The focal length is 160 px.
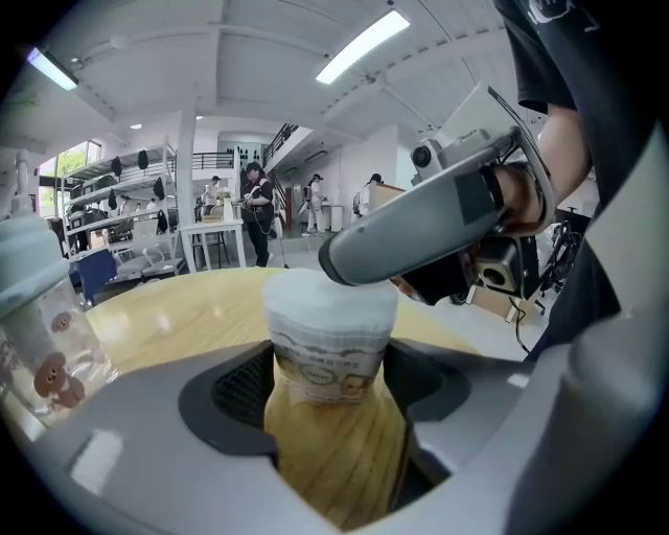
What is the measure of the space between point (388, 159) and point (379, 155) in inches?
11.32

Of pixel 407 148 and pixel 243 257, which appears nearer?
pixel 243 257

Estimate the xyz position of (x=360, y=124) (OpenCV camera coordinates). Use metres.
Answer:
(0.679, -3.200, 2.837)

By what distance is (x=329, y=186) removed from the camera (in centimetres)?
485.9

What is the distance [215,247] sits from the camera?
2.217m

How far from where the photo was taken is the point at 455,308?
4.546 ft

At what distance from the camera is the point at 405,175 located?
10.147 ft

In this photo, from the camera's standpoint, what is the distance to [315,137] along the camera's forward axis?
3.246 metres

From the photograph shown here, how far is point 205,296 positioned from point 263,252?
215.0 cm

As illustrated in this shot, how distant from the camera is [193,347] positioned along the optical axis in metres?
0.120

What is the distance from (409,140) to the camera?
2884 mm

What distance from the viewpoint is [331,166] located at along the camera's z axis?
459.3 cm

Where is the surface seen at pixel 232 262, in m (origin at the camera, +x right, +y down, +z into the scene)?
(-1.653, -0.038, 2.411)

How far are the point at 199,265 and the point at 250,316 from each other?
2.877 m

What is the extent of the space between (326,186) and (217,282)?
5.455m

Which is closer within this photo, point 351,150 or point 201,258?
point 201,258

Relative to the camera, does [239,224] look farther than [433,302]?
Yes
